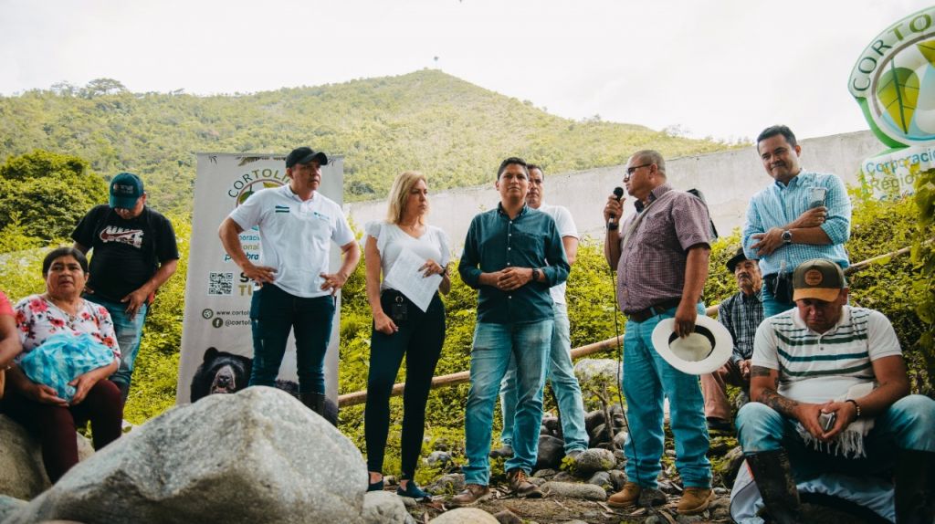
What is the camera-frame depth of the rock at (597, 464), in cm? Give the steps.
Edge pixels: (574, 467), (614, 455)
True size across the view ≈ 28.1 cm
Size in the image = √((614 − 574)² + (467 − 455)²) = 42 px
Focal length ≈ 700 px
Depth = focal length × true size ÷ size in the image = 700 × 28.1 ÷ 42 = 468.3 cm
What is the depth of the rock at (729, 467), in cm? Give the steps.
Edge pixels: (738, 446), (720, 487)
True size across the view ≈ 26.6 cm
Size in the image = √((738 − 720)² + (487 − 446)²) = 45 px
Depth = focal length × true size ÷ size in the image = 700 × 26.6 ÷ 45 = 413.8 cm
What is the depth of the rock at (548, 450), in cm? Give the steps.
Edge pixels: (549, 435), (549, 468)
True size across the view ≈ 23.6 cm
Size in the image = 468 − 435 = 33 px
Depth = focal length × true size ÷ size in the image = 700 × 23.6 ÷ 33 = 500.6 cm
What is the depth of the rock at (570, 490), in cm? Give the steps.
Edge pixels: (541, 487), (606, 493)
True size across the view ≈ 38.9 cm
Size in the image = √((606 − 541)² + (493 − 487)²) = 65 px
Depth = focal length × true size ÷ size in the image = 700 × 38.9 ÷ 65 = 418.9 cm
